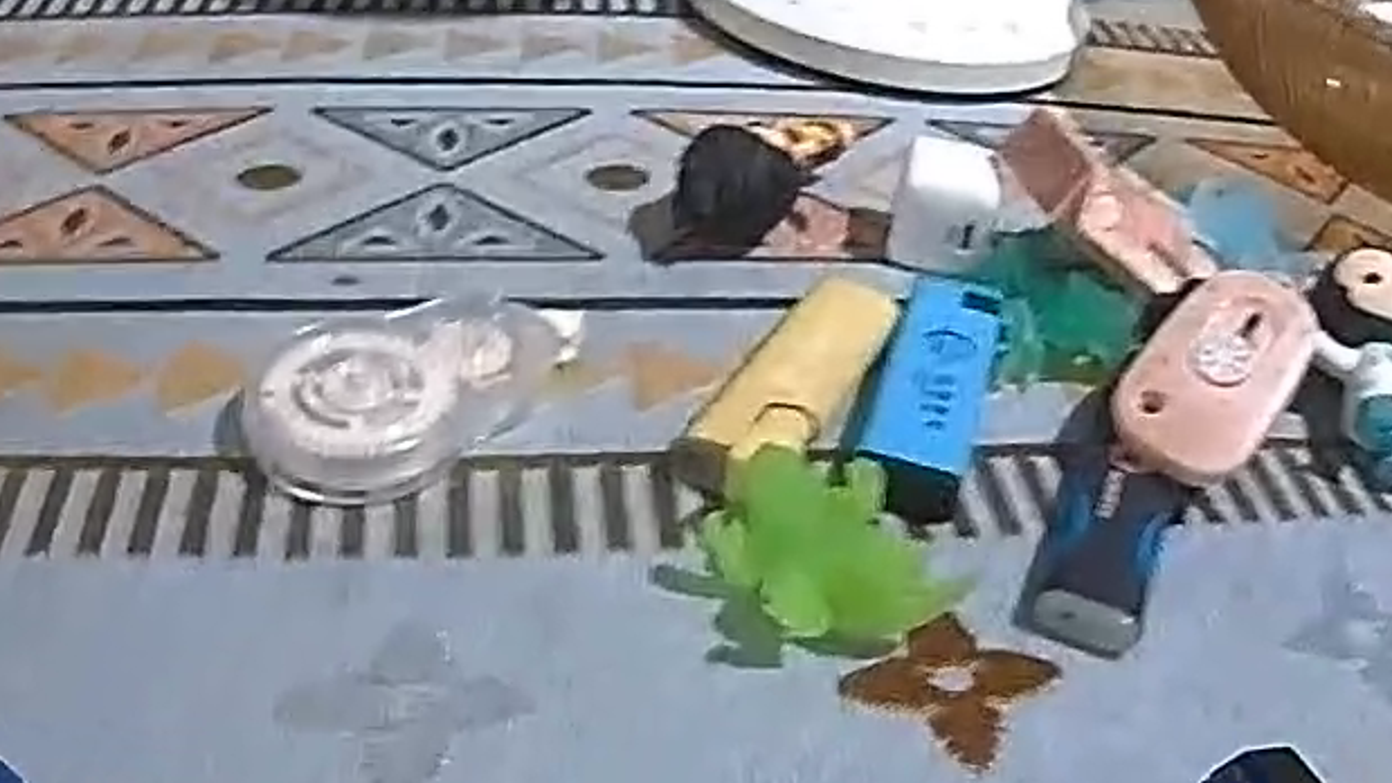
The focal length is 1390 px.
Q1. I'm wondering how far the green toy near (x=810, y=545) is from the small figurine near (x=1384, y=331).
A1. approximately 17.6 centimetres

Q2. Exceeds 2 centimetres in width: the green toy near (x=810, y=545)?
A2. yep

Q3. Tell me which of the yellow highlighter and the green toy near (x=810, y=545) is more distant from the lens.
A3. the yellow highlighter

